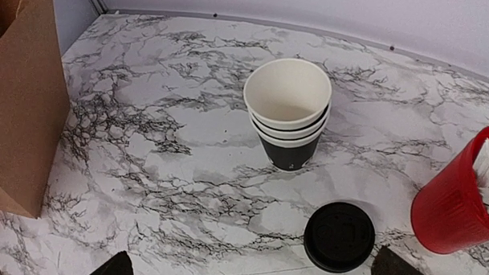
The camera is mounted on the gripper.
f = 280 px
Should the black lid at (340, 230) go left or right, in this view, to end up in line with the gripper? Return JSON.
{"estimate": "left"}
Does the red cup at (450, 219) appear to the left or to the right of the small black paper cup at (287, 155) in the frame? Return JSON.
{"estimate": "right"}
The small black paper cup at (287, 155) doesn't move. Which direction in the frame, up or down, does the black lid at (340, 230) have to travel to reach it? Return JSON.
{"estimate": "up"}
